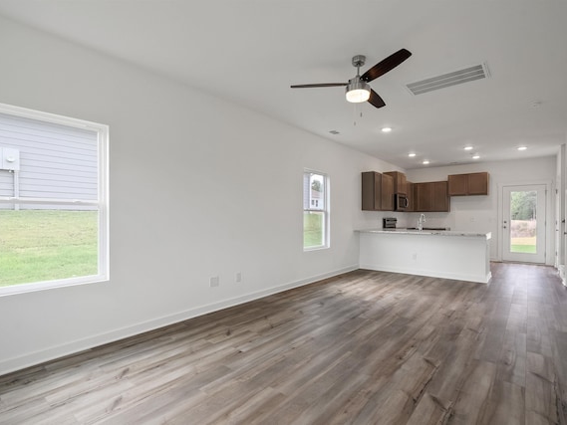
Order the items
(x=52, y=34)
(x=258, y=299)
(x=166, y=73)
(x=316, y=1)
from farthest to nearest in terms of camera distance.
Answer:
(x=258, y=299) → (x=166, y=73) → (x=52, y=34) → (x=316, y=1)

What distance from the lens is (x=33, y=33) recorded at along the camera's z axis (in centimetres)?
260

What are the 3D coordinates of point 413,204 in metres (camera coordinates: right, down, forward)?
(4.05, -0.25, 9.22)

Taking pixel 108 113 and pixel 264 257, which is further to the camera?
pixel 264 257

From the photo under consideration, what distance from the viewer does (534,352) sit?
8.58 feet

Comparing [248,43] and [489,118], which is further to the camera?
[489,118]

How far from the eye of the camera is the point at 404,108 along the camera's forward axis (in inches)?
167

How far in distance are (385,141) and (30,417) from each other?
20.5ft

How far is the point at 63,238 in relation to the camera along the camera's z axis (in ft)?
9.24

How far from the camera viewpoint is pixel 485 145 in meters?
6.30

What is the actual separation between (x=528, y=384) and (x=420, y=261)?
4.17 meters

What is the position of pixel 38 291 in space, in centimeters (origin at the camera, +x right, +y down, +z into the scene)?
(-203, 66, 260)

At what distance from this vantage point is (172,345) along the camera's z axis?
9.50 ft

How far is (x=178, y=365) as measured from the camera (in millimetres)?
2516

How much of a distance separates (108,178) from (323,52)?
240cm

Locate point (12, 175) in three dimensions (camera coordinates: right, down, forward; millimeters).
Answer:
(-2206, -301, 2554)

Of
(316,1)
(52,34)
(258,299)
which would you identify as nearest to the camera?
(316,1)

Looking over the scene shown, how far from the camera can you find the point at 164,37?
2.70m

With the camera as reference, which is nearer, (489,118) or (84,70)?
(84,70)

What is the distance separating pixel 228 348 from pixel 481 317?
3.03 m

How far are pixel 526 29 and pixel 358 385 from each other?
313cm

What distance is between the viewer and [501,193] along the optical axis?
313 inches

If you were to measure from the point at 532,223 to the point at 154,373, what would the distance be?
29.9ft
